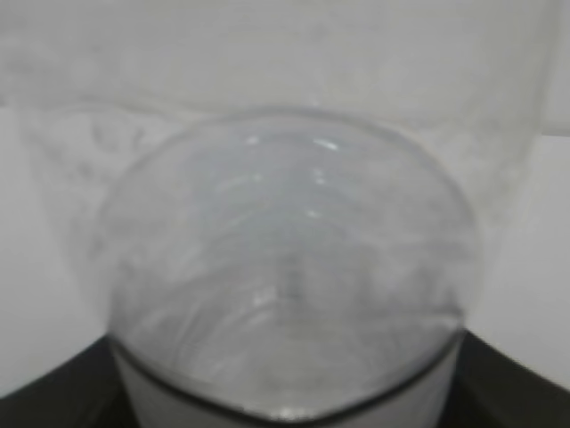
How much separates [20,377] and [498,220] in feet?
0.858

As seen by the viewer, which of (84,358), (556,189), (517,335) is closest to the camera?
(84,358)

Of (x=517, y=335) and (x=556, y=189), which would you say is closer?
(x=517, y=335)

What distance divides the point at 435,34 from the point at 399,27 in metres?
0.027

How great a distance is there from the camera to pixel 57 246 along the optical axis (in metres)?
0.248

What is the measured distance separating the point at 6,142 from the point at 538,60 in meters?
0.408

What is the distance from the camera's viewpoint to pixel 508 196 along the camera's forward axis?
11.30 inches

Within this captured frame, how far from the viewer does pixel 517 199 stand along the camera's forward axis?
28.4cm

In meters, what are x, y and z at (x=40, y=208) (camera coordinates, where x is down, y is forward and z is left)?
(0.007, 0.275, 0.154)

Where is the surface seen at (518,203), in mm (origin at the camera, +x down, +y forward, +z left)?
(4, 281, -148)

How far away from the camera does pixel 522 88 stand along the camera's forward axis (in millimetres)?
346

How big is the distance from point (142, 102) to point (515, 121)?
1.007 ft

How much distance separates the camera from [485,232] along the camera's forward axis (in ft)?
0.849

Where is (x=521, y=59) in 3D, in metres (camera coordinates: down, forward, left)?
(-0.104, 0.333, -0.177)

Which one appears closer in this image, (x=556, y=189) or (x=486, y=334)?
(x=486, y=334)

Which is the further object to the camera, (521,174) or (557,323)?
(521,174)

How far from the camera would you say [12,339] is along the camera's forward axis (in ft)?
0.655

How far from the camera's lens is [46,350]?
0.640 ft

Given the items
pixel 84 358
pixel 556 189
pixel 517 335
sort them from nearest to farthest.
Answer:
pixel 84 358, pixel 517 335, pixel 556 189

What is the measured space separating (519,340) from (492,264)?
0.048 metres

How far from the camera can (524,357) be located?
0.194 meters

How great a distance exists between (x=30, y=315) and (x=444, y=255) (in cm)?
21.3

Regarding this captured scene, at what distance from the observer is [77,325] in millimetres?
206
